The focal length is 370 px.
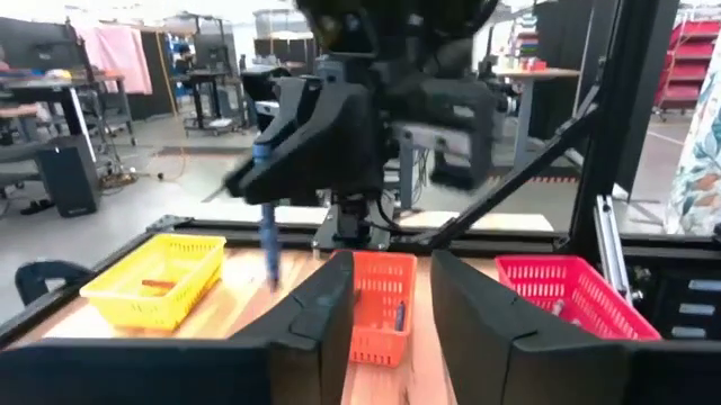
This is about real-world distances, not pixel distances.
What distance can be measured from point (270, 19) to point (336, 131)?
5.626 metres

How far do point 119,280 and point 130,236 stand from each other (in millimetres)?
2456

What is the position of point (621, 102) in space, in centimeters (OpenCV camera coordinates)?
(33.3, -13.2, 46.6)

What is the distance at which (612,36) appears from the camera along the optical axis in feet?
1.453

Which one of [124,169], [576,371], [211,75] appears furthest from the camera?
[211,75]

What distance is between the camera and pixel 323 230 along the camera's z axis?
63.3cm

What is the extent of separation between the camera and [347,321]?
0.273 feet

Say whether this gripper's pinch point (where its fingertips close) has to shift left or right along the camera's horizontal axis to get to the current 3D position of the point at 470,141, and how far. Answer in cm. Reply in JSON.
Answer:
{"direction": "right", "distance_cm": 4.2}

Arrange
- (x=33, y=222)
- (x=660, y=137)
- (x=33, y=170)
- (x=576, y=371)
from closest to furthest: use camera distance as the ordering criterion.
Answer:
1. (x=576, y=371)
2. (x=33, y=222)
3. (x=33, y=170)
4. (x=660, y=137)

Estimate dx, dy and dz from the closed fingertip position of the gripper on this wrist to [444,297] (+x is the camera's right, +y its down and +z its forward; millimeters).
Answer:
(10, 3, -21)

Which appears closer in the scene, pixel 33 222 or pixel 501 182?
pixel 501 182

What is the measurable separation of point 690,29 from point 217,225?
5.424 m

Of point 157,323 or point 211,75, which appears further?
point 211,75

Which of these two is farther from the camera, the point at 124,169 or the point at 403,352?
the point at 124,169

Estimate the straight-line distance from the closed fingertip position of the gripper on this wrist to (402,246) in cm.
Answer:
48.6

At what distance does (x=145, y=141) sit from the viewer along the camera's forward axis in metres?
5.095

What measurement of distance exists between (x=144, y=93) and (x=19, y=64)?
2312 millimetres

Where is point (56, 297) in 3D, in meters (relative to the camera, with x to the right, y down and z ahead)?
(-0.408, 0.123, 0.481)

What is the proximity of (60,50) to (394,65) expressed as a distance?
446.4cm

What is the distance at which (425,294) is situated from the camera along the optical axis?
50.0 cm

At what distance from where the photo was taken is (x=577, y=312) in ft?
1.465

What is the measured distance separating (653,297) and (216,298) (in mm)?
654

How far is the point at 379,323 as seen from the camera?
0.444m

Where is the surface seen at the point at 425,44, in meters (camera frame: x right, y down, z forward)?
(0.039, -0.101, 0.228)

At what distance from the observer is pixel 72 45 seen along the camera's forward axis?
3450 mm

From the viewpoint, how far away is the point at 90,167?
9.848 ft

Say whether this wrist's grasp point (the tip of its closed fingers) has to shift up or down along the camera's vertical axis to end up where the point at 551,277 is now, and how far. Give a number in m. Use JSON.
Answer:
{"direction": "down", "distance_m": 0.075}
